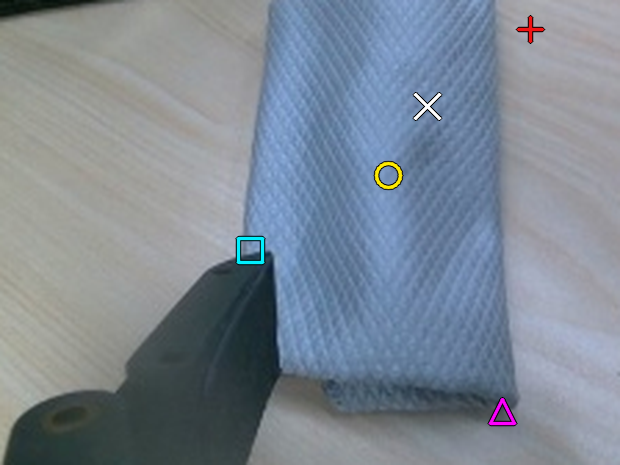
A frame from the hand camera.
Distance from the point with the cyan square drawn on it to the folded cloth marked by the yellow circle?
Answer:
The folded cloth marked by the yellow circle and the point with the cyan square drawn on it are 1.6 inches apart.
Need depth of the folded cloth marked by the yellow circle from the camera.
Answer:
From the lens, the folded cloth marked by the yellow circle is about 5.9 inches away.
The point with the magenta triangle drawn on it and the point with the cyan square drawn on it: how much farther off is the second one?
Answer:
Behind the point with the magenta triangle drawn on it, at a greater camera distance, sits the point with the cyan square drawn on it, by 1.0 inches.
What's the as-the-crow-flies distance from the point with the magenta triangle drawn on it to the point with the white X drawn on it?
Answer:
A straight line from the point with the magenta triangle drawn on it to the point with the white X drawn on it would be 3.1 inches long.
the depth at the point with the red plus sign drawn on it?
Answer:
The distance between the camera and the point with the red plus sign drawn on it comes out to 7.3 inches.
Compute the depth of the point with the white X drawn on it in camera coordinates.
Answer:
From the viewpoint of this photo, the point with the white X drawn on it is 6.2 inches away.
